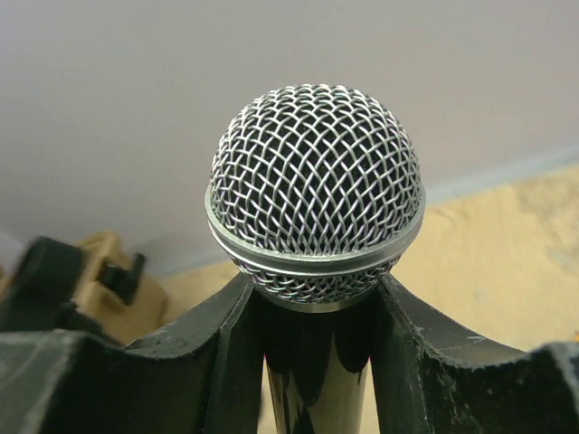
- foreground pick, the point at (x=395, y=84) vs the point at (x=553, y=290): point at (x=553, y=290)
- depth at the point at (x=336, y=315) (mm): 101
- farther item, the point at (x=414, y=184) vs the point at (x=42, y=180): point at (x=42, y=180)
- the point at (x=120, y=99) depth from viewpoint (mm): 569
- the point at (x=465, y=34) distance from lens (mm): 453
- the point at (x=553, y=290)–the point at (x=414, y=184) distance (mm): 448
